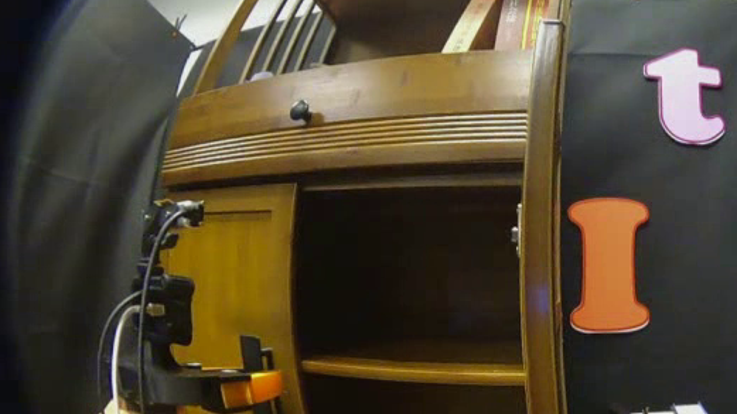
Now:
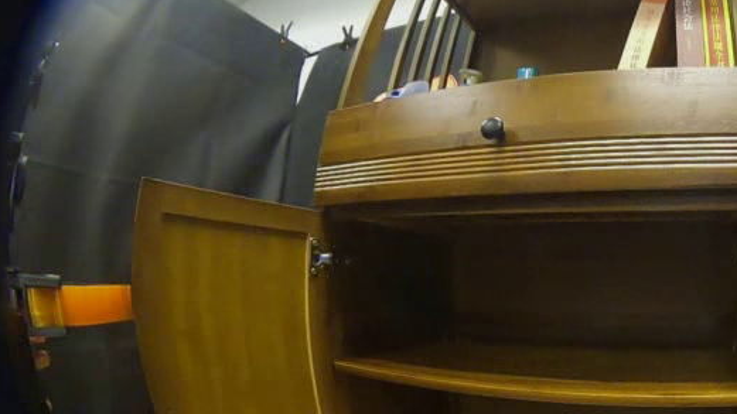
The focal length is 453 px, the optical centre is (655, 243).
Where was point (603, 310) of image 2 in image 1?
[428, 302]
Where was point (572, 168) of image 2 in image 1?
[362, 146]
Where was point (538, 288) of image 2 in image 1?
[368, 281]
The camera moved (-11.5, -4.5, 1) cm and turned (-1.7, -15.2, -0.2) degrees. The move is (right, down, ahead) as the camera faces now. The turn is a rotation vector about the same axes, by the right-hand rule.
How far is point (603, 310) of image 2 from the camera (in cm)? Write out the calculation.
Match in image 1: (428, 302)
Lens distortion: too large to triangulate
Estimated depth ≈ 88.5 cm
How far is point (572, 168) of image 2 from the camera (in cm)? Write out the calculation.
Match in image 1: (362, 146)
Lens distortion: too large to triangulate
Estimated depth ≈ 47.2 cm
